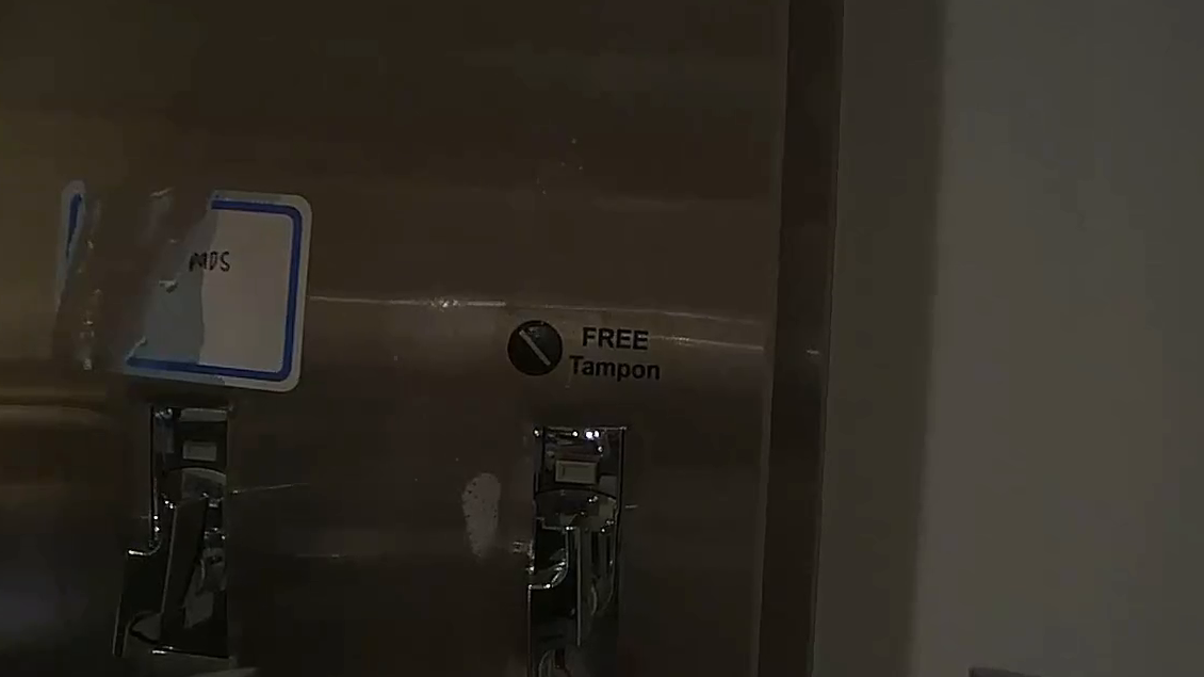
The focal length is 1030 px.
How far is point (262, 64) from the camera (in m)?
0.306
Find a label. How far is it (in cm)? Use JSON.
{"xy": [222, 316], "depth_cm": 31.3}
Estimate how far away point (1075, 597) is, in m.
0.347
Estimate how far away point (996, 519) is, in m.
0.348
